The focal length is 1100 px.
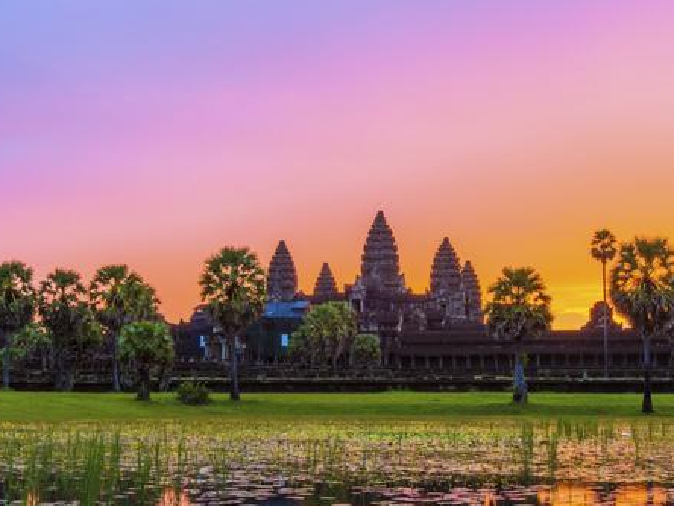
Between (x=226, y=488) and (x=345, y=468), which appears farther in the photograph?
(x=345, y=468)

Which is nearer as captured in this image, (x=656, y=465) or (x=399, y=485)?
(x=399, y=485)

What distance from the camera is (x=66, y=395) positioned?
70.7 meters

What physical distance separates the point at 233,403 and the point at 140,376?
20.8 feet

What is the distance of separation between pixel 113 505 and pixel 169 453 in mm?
10342

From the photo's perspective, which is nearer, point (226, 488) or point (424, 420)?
point (226, 488)

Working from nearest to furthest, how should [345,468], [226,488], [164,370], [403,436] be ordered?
[226,488] < [345,468] < [403,436] < [164,370]

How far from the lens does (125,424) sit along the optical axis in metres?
44.9

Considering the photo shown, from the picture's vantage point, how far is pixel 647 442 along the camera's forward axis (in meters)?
32.8

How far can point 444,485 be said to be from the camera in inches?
815

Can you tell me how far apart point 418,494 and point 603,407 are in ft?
155

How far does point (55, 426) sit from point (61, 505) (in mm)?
27147

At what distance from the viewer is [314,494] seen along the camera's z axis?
1927 cm

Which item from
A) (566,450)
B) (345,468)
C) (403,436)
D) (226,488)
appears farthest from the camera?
(403,436)

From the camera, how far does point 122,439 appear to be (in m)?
33.5

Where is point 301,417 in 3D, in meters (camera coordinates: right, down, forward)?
(-1.81, 8.35, 56.09)

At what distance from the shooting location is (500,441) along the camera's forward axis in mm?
33305

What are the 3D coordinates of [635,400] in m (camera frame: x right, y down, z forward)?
(19.93, 9.85, 72.83)

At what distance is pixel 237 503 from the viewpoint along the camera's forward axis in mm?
18050

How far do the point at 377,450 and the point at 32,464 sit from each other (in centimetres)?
1121

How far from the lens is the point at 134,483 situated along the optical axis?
67.9 ft

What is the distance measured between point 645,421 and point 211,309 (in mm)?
34428

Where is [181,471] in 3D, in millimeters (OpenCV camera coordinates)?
(-3257, 4582, 23174)
